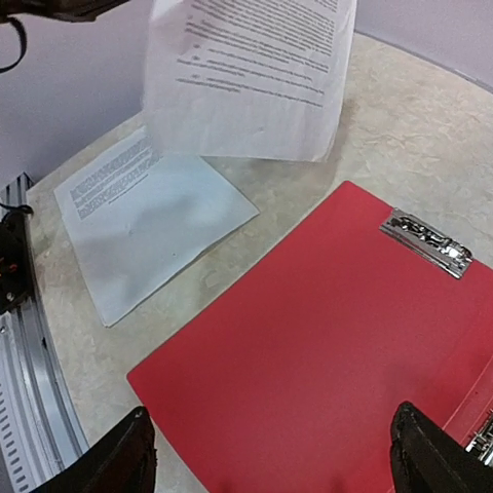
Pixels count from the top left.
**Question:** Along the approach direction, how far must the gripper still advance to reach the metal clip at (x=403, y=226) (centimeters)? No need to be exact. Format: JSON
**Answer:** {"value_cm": 25}

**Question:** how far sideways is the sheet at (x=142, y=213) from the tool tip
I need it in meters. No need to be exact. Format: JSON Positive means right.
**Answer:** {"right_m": -0.16}

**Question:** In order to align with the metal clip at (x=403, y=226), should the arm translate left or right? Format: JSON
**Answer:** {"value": "right"}

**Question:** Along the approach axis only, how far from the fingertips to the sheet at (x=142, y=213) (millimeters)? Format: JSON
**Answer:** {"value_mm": 340}

